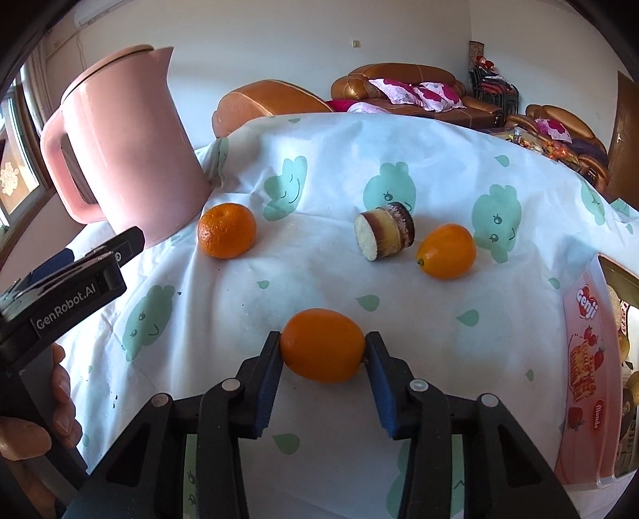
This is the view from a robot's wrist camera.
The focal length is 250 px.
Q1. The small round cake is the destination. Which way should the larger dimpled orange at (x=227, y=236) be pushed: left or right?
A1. Right

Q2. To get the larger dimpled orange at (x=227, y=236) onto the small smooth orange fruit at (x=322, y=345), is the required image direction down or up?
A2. Down

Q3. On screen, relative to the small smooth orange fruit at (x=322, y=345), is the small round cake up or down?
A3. Up

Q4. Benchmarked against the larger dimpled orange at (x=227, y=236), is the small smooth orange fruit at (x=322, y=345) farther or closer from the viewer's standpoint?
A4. Closer

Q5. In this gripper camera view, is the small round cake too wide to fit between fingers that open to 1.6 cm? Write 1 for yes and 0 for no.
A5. 1

